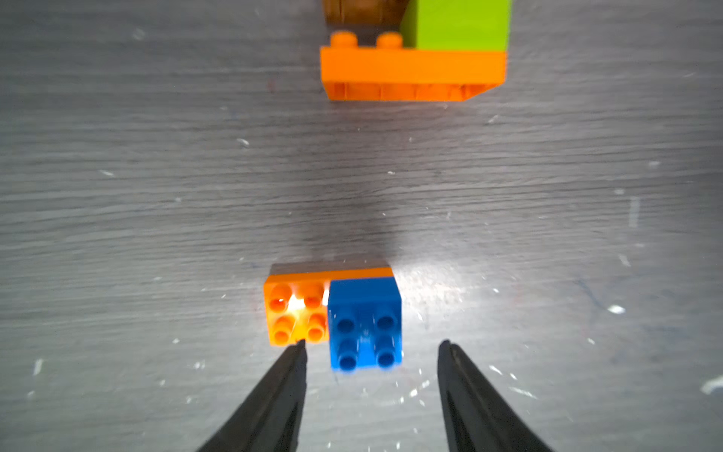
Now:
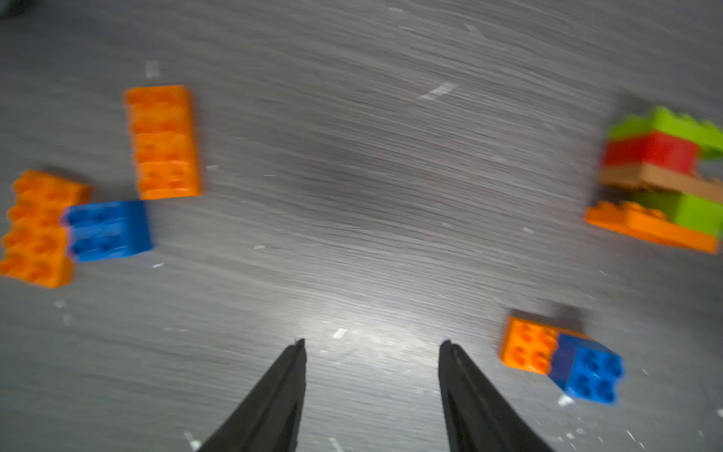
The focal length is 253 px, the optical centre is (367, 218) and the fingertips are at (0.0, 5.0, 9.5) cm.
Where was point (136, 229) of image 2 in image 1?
out of view
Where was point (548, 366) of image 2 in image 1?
[324, 332]
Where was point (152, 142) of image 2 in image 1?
out of view
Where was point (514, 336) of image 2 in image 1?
[267, 304]
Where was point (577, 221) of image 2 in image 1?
[319, 102]
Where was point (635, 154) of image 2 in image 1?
out of view
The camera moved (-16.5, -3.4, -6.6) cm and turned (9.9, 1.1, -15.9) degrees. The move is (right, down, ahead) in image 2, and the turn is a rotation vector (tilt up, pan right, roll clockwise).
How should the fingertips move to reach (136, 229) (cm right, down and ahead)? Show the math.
In image 1: out of view, so can't triangulate
Depth by eye ~ 15.7 cm
Right of the camera = (x - centre x) * depth / focal length = (136 - 367) * 15.7 / 253 = -14.3 cm
Down from the camera = (y - centre y) * depth / focal length = (229 - 218) * 15.7 / 253 = 0.7 cm
Offset = (right, down, depth) - fingertips = (-14.3, 0.7, 15.7) - (0.0, 5.0, 9.5) = (-14.3, -4.3, 6.2) cm
If I closed now, would that point be between the fingertips? no
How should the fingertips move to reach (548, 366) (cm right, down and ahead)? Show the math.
In image 1: (324, 332)
Lens distortion: small
Without the rotation = (324, 332) rotated by (-9.9, -1.1, 15.9) degrees = (276, 370)
Parallax in x = 276 - 548 = -272 px
Pixels from centre = 276 - 367 = -91 px
Depth = (focal length * move right - pixels from centre * move ahead) / parallax = (253 * (-16.5) - (-91) * (-6.6)) / (-272) = (-4174.5 - 600.6) / (-272) = -4775.1 / (-272) = 17.6 cm
Right of the camera ~ 12.6 cm
Down from the camera ~ 9.7 cm
Offset = (right, down, depth) - fingertips = (12.6, 9.7, 17.6) - (0.0, 5.0, 9.5) = (12.6, 4.7, 8.1) cm
If I closed now, would that point be between the fingertips? no
